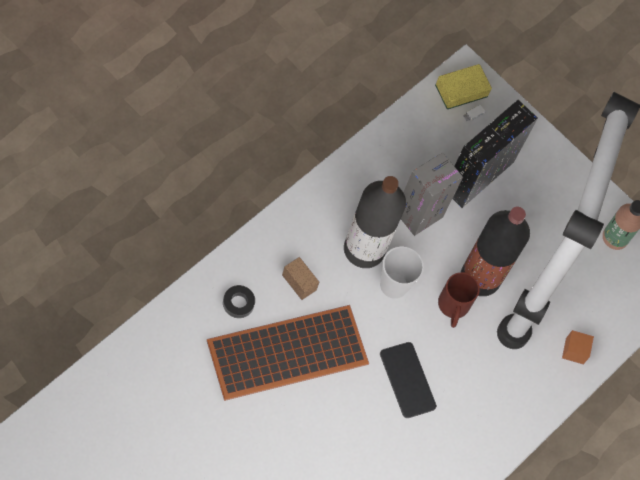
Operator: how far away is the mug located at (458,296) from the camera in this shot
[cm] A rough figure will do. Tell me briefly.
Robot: 328 centimeters.
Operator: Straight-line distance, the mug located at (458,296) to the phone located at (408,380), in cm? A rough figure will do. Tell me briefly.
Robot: Roughly 22 centimeters in a straight line.
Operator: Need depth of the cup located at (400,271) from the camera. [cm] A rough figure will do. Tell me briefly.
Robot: 328 centimeters.
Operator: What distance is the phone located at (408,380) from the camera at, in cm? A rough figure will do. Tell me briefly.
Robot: Looks like 319 centimeters.
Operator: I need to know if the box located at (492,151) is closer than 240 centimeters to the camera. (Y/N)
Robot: N
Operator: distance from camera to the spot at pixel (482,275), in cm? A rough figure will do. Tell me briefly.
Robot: Somewhere near 321 centimeters.
